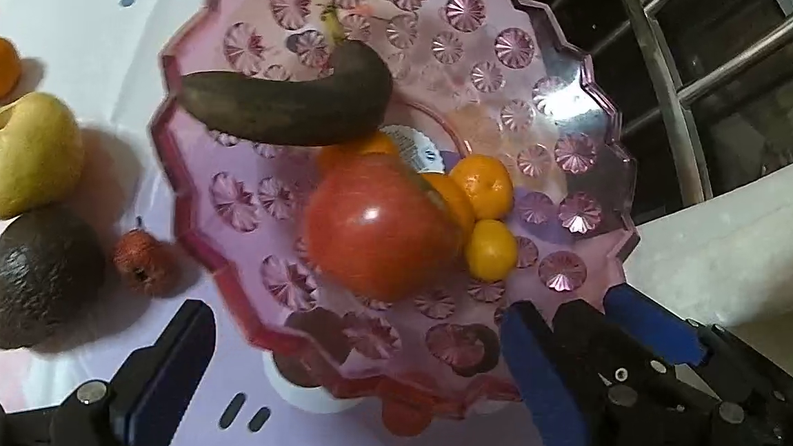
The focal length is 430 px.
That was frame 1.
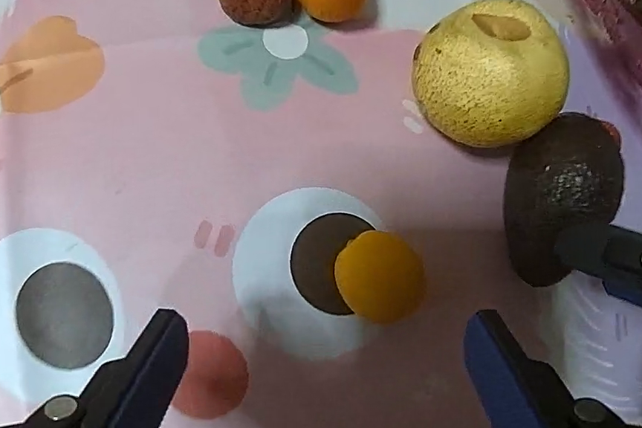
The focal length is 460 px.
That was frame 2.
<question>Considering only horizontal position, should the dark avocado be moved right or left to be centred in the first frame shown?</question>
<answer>Right.</answer>
